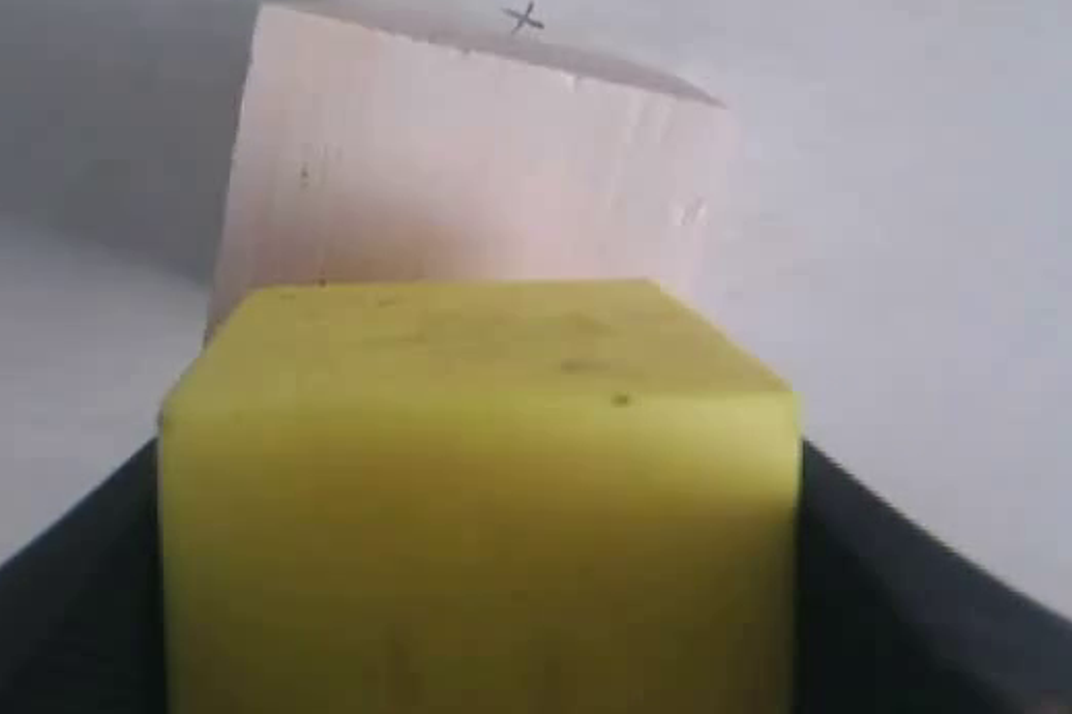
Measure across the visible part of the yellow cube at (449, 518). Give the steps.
Actual size ≈ 5.6 cm
Edges: (162, 518), (793, 518)
Size in pixels = 793 - 162 = 631 px
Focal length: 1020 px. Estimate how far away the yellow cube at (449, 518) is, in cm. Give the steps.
Depth = focal length * actual size / size in pixels = 1020 * 5.6 / 631 = 9.1 cm
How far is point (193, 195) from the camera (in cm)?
25.6
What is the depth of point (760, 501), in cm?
9.2
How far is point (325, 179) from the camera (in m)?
0.170
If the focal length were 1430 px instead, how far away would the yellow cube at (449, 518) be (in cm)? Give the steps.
Depth = focal length * actual size / size in pixels = 1430 * 5.6 / 631 = 12.7 cm
